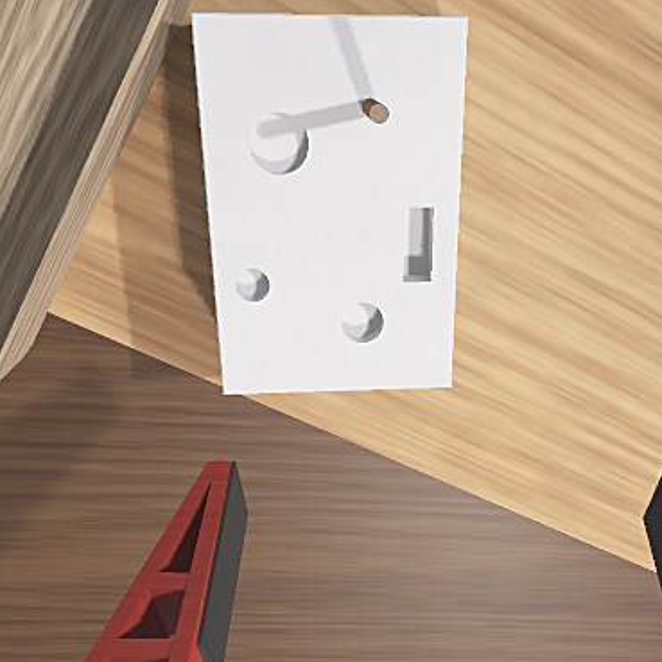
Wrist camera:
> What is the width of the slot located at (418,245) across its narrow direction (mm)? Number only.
9
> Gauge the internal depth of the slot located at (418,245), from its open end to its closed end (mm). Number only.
8
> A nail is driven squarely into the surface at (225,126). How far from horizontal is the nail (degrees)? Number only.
90
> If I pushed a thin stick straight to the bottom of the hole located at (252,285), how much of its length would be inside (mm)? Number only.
5
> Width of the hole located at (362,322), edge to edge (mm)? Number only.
14
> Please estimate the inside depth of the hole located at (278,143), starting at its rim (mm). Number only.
4
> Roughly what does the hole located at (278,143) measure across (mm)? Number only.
18
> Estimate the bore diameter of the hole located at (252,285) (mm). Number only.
11
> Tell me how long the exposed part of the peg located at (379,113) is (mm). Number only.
31
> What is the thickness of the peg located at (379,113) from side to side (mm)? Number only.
5
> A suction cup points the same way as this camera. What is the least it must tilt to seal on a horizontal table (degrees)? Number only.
19
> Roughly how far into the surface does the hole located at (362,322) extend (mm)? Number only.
6
